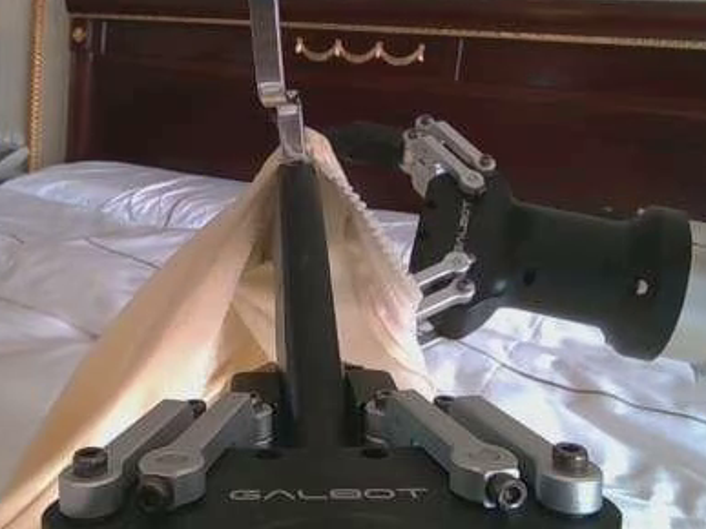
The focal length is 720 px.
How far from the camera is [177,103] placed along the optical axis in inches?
79.58

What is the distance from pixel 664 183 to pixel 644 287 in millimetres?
1397

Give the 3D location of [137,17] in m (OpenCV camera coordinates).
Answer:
(-0.628, -0.725, 2.006)

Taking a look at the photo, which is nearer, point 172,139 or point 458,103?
point 458,103

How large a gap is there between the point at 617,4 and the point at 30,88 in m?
1.800

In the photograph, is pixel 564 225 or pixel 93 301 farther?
pixel 93 301

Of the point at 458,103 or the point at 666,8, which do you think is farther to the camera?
the point at 458,103

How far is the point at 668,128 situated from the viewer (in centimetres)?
157.1

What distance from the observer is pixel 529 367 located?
2.811 feet

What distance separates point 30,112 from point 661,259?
2385 mm

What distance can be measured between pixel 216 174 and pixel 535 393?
1400mm

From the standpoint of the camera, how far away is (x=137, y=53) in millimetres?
2046

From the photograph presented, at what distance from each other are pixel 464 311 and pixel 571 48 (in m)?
1.437

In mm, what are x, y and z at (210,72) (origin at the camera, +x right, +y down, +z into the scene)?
(-399, -542, 1963)

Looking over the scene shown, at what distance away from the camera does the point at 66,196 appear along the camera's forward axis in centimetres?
172.9

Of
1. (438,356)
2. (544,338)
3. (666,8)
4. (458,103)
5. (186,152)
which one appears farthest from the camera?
(186,152)

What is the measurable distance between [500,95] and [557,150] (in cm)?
17.8

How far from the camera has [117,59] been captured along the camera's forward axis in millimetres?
2075

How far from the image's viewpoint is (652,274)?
1.035 ft

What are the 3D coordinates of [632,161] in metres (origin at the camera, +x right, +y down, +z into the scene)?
(0.596, -0.225, 1.611)

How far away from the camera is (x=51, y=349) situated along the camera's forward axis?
798 mm

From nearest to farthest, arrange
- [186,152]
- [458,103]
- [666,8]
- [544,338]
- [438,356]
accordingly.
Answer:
1. [438,356]
2. [544,338]
3. [666,8]
4. [458,103]
5. [186,152]

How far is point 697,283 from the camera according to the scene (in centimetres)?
30.9
